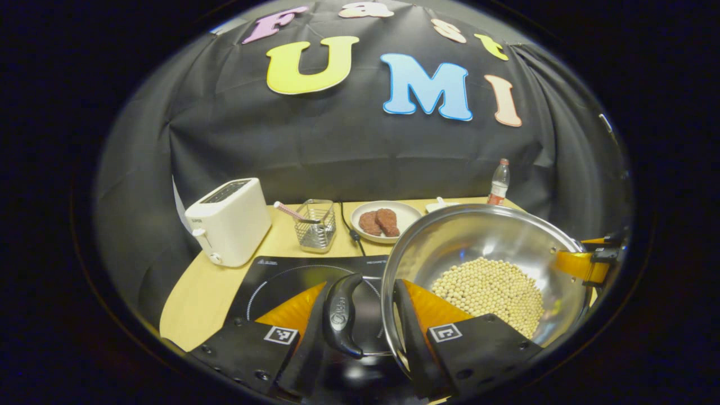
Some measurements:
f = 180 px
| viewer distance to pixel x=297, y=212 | 0.389 m |
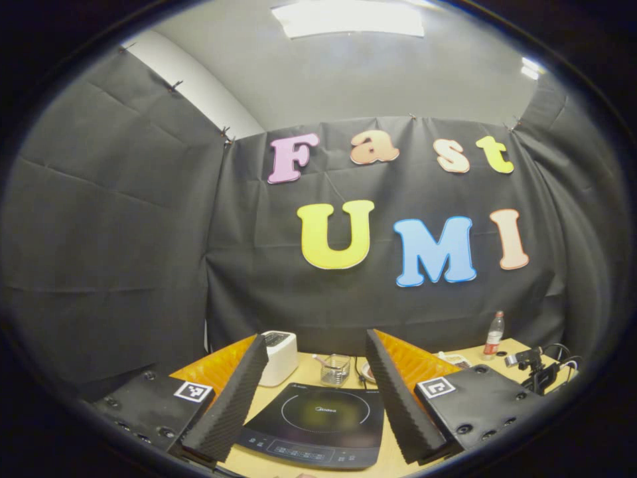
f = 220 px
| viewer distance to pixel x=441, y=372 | 0.074 m |
